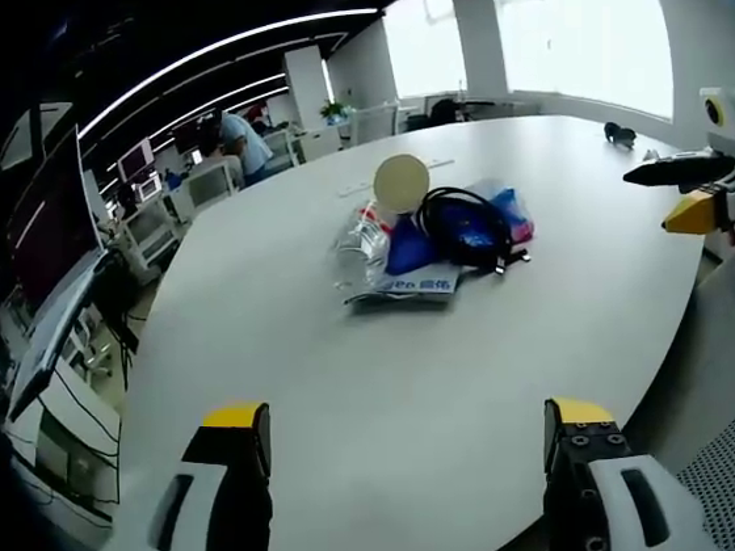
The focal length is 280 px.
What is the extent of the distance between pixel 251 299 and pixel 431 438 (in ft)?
0.905

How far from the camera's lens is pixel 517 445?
13.0cm

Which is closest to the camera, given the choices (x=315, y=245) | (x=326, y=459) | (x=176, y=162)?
(x=326, y=459)

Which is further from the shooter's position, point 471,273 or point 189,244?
point 189,244

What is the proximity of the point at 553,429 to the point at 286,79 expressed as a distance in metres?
6.268

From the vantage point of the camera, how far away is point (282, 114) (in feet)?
16.380

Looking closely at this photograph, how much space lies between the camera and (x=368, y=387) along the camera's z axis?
19.9 cm

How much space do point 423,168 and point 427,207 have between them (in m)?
0.058

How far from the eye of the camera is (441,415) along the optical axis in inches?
6.50

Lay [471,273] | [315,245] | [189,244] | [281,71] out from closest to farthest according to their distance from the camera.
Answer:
[471,273] < [315,245] < [189,244] < [281,71]

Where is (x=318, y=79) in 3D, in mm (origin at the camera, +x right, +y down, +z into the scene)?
(-1115, -3978, 4571)

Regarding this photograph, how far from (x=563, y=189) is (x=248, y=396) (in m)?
0.554

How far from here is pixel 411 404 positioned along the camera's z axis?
178mm

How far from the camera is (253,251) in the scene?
0.462 meters

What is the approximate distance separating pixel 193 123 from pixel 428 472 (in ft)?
11.490

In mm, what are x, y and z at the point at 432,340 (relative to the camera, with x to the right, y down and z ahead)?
(53, 53, 219)

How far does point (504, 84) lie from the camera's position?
2074 millimetres

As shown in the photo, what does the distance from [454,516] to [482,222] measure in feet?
0.960

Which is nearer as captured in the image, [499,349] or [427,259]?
[499,349]

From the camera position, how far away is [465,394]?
0.173 m

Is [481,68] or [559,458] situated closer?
[559,458]

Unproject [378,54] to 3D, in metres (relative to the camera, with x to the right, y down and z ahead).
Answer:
(0.061, -3.808, 3.665)

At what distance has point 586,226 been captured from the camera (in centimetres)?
28.8
